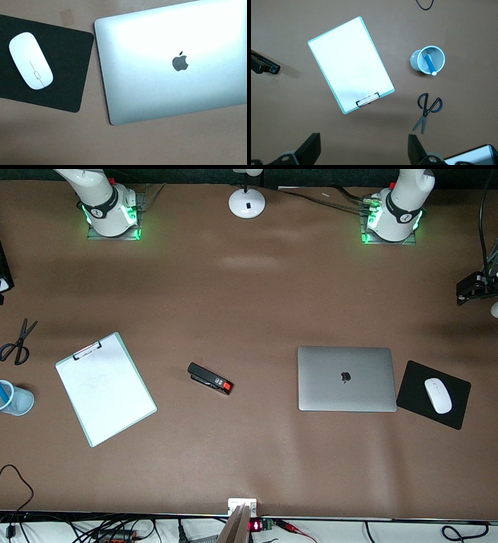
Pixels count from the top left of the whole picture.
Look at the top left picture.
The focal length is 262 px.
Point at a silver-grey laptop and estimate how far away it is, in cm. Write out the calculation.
Location: (181, 59)
Opposite edges: (173, 5), (190, 112)
Size in the image = sqrt((190 - 173)^2 + (112 - 5)^2) = 108 px
Actual size ≈ 20.9 cm
Distance = focal length * actual size / size in the image = 262 * 20.9 / 108 = 50.7 cm
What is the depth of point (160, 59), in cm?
50.6
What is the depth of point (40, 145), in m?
0.556
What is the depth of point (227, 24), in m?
0.491
